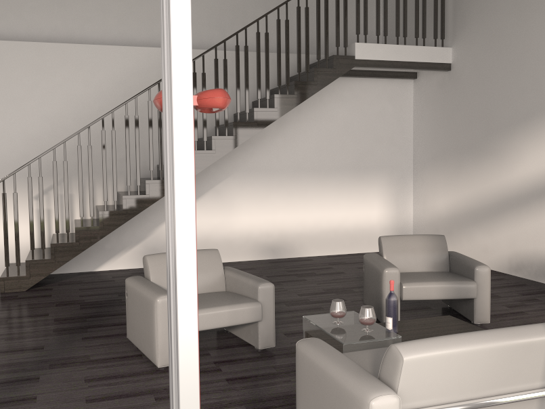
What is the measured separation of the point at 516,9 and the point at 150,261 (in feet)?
17.6

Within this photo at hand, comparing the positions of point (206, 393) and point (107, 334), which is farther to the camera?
point (107, 334)

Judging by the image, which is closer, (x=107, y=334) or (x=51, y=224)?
(x=107, y=334)

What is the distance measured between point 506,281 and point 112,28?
6478 millimetres

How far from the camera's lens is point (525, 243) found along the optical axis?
284 inches

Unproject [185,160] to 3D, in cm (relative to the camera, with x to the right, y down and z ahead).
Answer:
(-23, -12, 158)

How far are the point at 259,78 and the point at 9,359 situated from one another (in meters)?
4.51

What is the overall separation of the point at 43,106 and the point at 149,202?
77.6 inches

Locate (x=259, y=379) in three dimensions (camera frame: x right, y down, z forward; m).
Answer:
(-0.09, 1.17, 4.02)

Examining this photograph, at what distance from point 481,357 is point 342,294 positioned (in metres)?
3.97

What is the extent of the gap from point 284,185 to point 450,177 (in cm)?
239

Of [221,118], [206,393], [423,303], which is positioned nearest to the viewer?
[206,393]

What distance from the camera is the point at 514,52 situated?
7.26 meters

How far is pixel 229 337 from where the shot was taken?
4.98 m

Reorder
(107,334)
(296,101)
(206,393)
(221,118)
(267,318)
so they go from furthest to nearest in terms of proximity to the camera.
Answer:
(221,118) → (296,101) → (107,334) → (267,318) → (206,393)

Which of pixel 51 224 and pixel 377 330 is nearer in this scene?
pixel 377 330

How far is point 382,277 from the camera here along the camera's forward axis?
16.9 feet

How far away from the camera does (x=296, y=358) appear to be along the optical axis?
3.09 metres

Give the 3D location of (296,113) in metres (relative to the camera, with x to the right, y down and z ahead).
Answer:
(0.36, -1.34, 8.82)

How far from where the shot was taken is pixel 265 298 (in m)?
4.55

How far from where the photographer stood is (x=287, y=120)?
8778 mm

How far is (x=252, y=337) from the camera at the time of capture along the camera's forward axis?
464cm

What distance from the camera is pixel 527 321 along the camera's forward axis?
5356 mm
